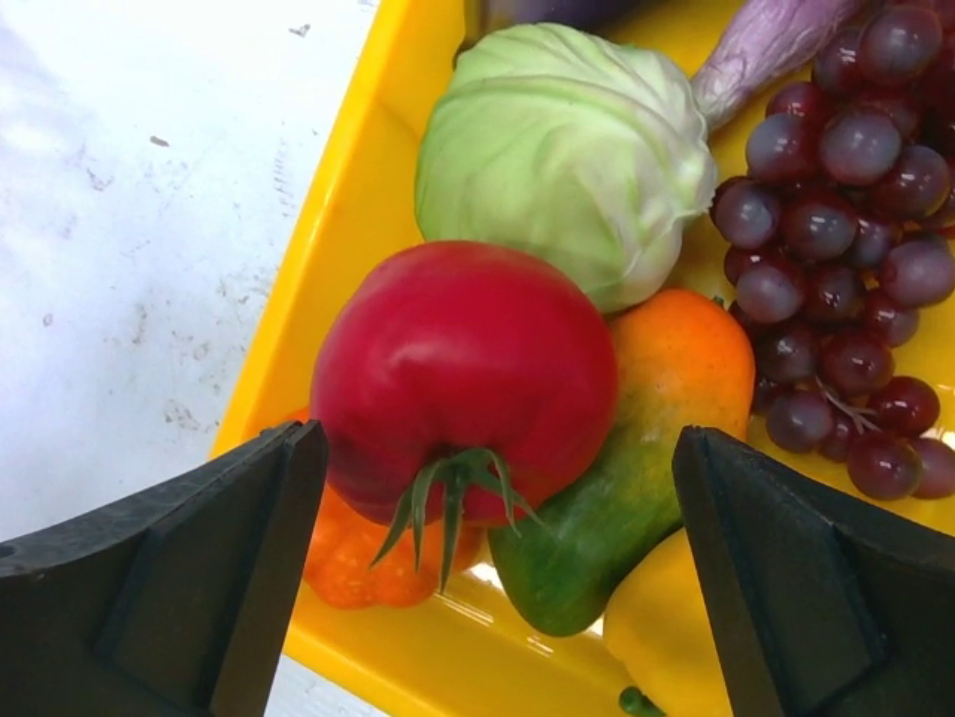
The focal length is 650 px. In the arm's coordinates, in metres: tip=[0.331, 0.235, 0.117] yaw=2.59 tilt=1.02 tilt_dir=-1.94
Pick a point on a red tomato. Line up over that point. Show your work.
Red tomato: at (466, 365)
Going straight down, the gripper lands at: (498, 437)
Gap right in the image ≈ -0.005 m
Gap up in the image ≈ 0.016 m
Image right, in the arm's axes = (cos(yaw), sin(yaw)) = (cos(2.59), sin(2.59)) = (-0.852, 0.524)
Image up, in the arm's axes = (-sin(yaw), cos(yaw)) = (-0.524, -0.852)
Move = gap right × image right + gap up × image up = -0.005 × (-0.852, 0.524) + 0.016 × (-0.524, -0.852) = (-0.004, -0.016) m
New position = tip + move = (0.331, 0.235) + (-0.004, -0.016) = (0.327, 0.219) m
Length of the move = √((-0.004)² + (-0.016)²) = 0.016 m
Lined up before the move (within 0.02 m)? 0.016 < 0.02, so yes
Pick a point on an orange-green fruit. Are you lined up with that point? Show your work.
Orange-green fruit: at (566, 559)
Going straight down, the gripper lands at: (498, 437)
Gap right in the image ≈ 0.004 m
Gap up in the image ≈ -0.037 m
Image right, in the arm's axes = (cos(yaw), sin(yaw)) = (cos(2.59), sin(2.59)) = (-0.852, 0.524)
Image up, in the arm's axes = (-sin(yaw), cos(yaw)) = (-0.524, -0.852)
Move = gap right × image right + gap up × image up = 0.004 × (-0.852, 0.524) + (-0.037) × (-0.524, -0.852) = (0.016, 0.034) m
New position = tip + move = (0.331, 0.235) + (0.016, 0.034) = (0.347, 0.269) m
Length of the move = √(0.016² + 0.034²) = 0.038 m
Lined up (within 0.02 m)? 0.038 ≥ 0.02, so no
